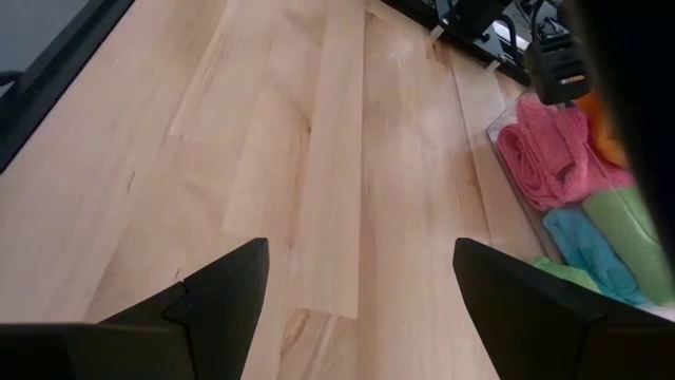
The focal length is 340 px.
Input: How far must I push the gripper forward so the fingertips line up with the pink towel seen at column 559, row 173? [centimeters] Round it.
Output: 21
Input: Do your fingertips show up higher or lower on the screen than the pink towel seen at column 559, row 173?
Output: Lower.
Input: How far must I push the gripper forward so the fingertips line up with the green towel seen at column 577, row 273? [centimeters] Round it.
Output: 16
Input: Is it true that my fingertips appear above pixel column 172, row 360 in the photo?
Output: Yes.
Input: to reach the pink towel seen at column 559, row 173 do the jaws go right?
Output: Yes.
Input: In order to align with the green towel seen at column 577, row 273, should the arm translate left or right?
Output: right
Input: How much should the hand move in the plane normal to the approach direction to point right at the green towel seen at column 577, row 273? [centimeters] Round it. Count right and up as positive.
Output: (20, -12)
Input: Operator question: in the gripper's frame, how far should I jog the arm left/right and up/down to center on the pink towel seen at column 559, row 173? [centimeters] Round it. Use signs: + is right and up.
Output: (20, -4)
